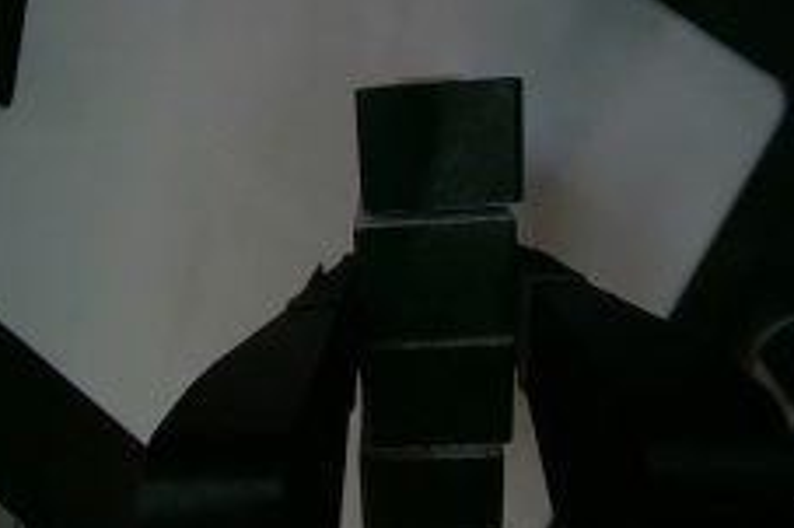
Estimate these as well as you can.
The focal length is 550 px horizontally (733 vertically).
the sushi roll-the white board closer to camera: sushi roll
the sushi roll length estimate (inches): 1.4
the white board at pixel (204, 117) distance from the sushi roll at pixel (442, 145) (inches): 7.3
